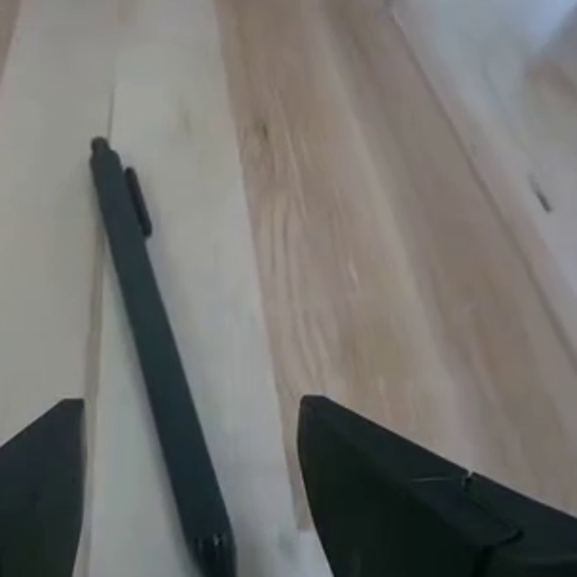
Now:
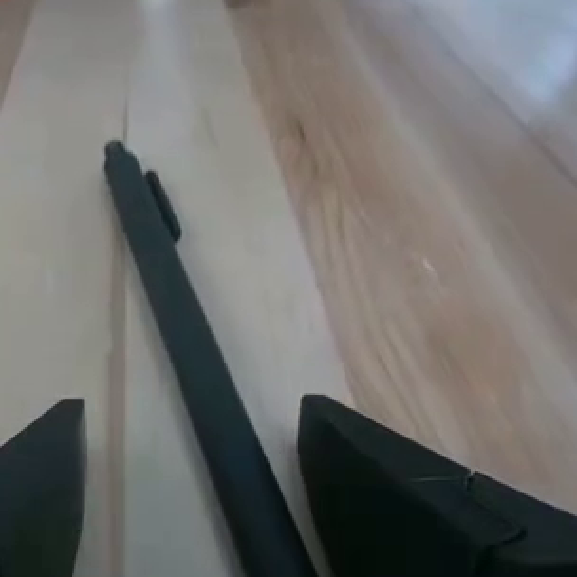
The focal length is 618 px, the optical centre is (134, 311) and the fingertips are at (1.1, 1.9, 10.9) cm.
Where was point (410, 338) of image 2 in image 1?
[328, 336]
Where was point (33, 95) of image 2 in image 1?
[29, 76]
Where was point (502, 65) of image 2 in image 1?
[452, 70]
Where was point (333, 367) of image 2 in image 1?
[264, 361]
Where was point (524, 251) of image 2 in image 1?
[432, 260]
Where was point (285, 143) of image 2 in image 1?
[250, 142]
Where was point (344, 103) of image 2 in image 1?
[307, 102]
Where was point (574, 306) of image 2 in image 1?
[460, 309]
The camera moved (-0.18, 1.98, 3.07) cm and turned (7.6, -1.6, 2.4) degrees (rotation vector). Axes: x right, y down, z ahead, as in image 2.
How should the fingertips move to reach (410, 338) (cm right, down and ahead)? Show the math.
In image 1: (328, 336)
Lens distortion: small
Without the rotation = (328, 336) rotated by (-7.6, 1.6, -2.4) degrees = (353, 411)
Shift in y = 411 - 338 = 73 px
Pixels from centre = 411 - 311 = 100 px
Depth = (focal length * move down - pixels from centre * move ahead) / shift = (618 * 1.98 - 100 * 3.07) / 73 = (1223.64 - 307) / 73 = 916.64 / 73 = 12.6 cm
Right of the camera = (x - centre x) * depth / focal length = (410 - 134) * 12.6 / 618 = 5.6 cm
Down from the camera = (y - centre y) * depth / focal length = (338 - 311) * 12.6 / 618 = 0.6 cm
From the fingertips = (right, down, depth) - fingertips = (5.6, 0.6, 12.6) - (1.1, 1.9, 10.9) = (4.5, -1.3, 1.7) cm
Between the fingers? no
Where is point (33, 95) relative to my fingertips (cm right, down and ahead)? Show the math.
In image 1: (29, 76)
Lens distortion: small
Without the rotation = (29, 76) rotated by (-7.6, 1.6, -2.4) degrees = (43, 171)
Shift in y = 171 - 95 = 76 px
Pixels from centre = 171 - 311 = -140 px
Depth = (focal length * move down - pixels from centre * move ahead) / shift = (618 * 1.98 - (-140) * 3.07) / 76 = (1223.64 - (-429.8)) / 76 = 1653.44 / 76 = 21.8 cm
Right of the camera = (x - centre x) * depth / focal length = (33 - 134) * 21.8 / 618 = -3.6 cm
Down from the camera = (y - centre y) * depth / focal length = (95 - 311) * 21.8 / 618 = -7.6 cm
From the fingertips = (right, down, depth) - fingertips = (-3.6, -7.6, 21.8) - (1.1, 1.9, 10.9) = (-4.7, -9.5, 10.9) cm
Between the fingers? no
